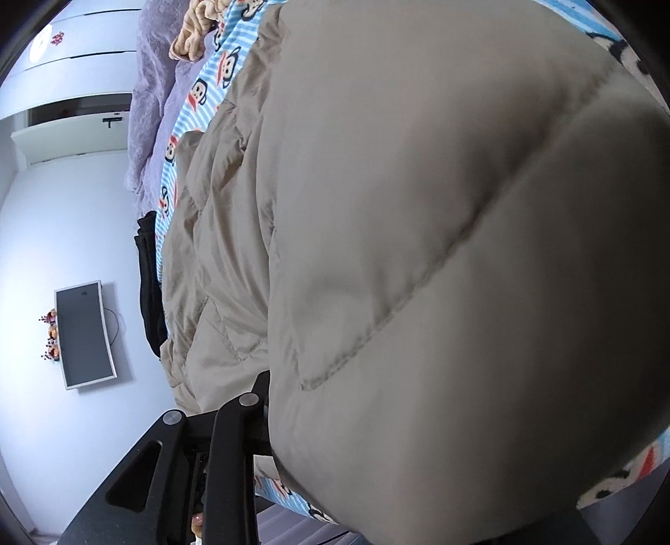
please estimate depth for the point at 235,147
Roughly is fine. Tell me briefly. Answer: Roughly 131 mm.
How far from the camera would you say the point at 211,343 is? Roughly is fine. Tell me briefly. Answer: Somewhere near 181 mm.
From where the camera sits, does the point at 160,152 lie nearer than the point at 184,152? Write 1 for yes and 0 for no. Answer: 0
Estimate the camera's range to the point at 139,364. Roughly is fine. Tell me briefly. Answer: The point at 139,364 sits about 1363 mm away.
